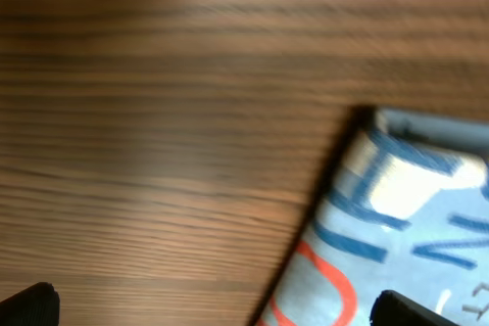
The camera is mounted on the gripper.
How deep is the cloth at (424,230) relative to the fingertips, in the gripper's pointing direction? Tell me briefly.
The cloth: 5.2 cm.
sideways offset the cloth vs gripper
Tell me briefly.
Something like 9.3 cm to the right.
